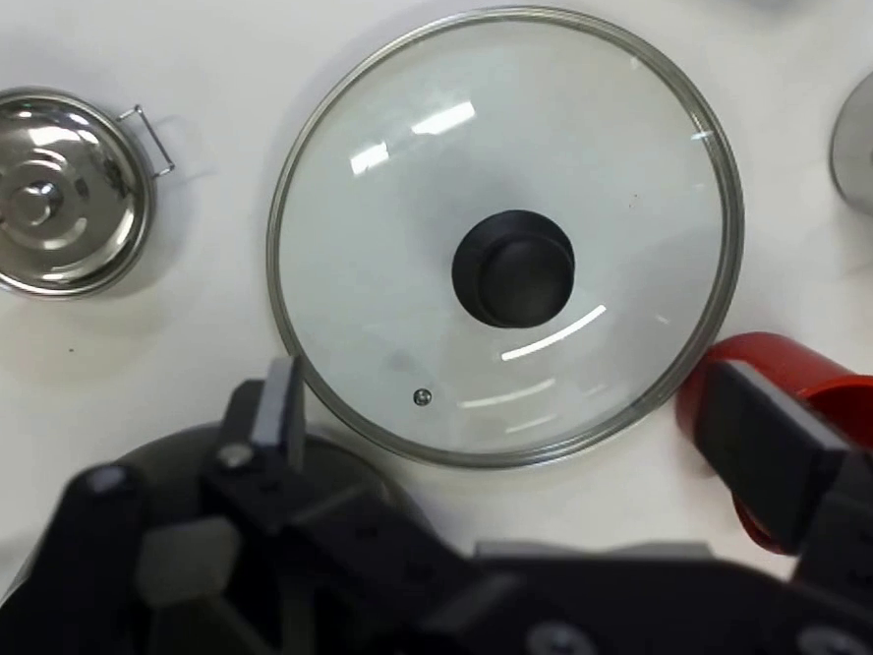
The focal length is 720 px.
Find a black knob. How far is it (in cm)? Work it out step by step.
Position in the image: (512, 258)
Endpoints: (452, 269), (574, 269)
Size in pixels = 574 − 452 = 122 px
Real size ≈ 6.0 cm
Distance = focal length × real size / size in pixels = 720 × 6.0 / 122 = 35.4 cm
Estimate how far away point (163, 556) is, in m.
0.11
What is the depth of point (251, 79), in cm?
36.4
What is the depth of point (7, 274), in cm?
34.8
